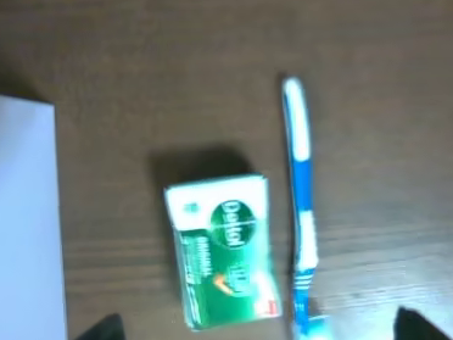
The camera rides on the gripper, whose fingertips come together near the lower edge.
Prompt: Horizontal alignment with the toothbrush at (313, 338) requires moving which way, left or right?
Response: right

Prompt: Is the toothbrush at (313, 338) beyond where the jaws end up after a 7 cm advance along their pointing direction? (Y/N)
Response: Y

